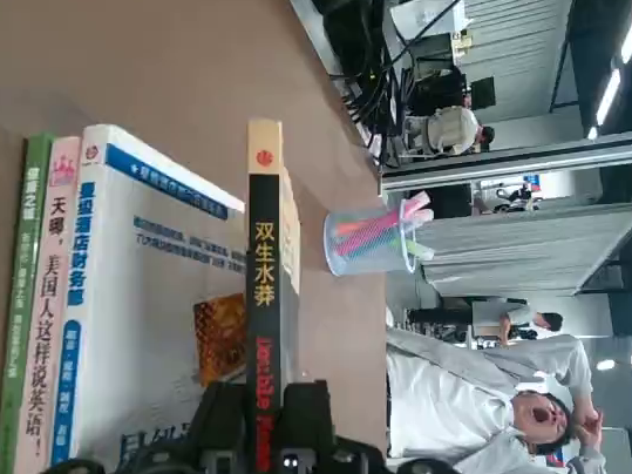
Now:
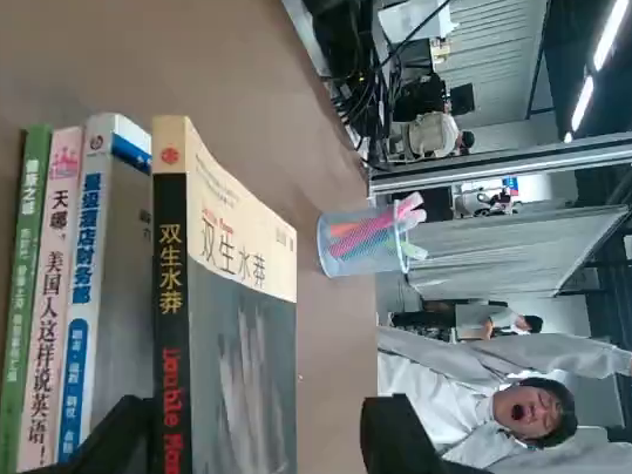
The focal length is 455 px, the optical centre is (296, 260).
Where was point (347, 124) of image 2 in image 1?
[358, 122]
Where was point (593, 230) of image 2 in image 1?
[617, 228]
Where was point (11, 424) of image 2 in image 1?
[10, 417]
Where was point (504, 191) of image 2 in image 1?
[525, 187]
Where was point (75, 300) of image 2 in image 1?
[70, 302]
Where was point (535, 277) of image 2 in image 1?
[555, 275]
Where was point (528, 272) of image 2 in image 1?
[548, 270]
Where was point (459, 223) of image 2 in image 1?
[475, 220]
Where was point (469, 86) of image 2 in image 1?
[490, 79]
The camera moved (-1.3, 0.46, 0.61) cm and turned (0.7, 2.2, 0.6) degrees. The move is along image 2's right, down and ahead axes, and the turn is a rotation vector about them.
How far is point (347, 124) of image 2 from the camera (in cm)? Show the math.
Same point in image 1: (358, 122)
Lens distortion: small
With the camera's turn undone = (358, 122) rotated by (-0.7, -2.2, -0.6) degrees = (339, 128)
Disparity in x = 339 - 347 = -8 px, too small to triangulate
Depth ≈ 75.4 cm
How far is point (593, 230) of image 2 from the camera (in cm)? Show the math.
Same point in image 1: (617, 228)
Lens distortion: small
With the camera's turn undone = (617, 228) rotated by (-0.7, -2.2, -0.6) degrees = (591, 231)
Disparity in x = 591 - 593 = -2 px, too small to triangulate
Depth ≈ 475.7 cm
